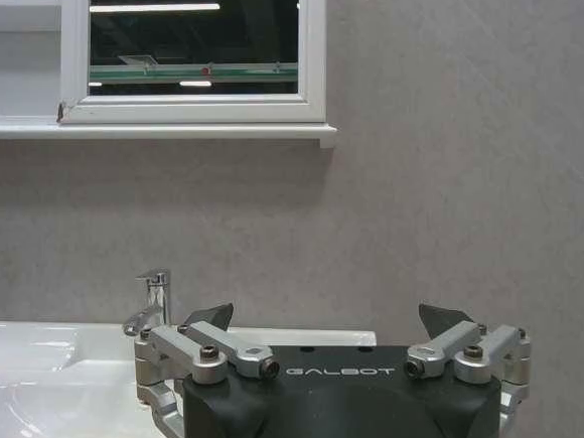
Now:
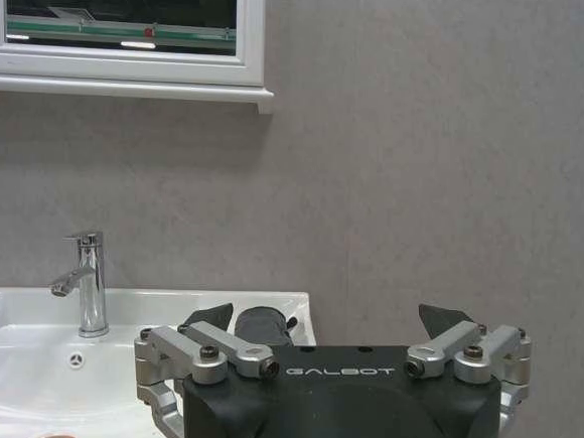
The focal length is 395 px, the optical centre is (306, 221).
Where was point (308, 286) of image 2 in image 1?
[373, 324]
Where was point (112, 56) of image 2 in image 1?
[179, 102]
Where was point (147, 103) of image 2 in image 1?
[211, 143]
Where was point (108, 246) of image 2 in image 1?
[175, 284]
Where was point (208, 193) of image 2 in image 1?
[271, 230]
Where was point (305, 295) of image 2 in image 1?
[370, 334]
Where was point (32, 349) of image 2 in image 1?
[105, 388]
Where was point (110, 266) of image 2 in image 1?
[176, 304]
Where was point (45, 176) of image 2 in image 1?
[117, 216]
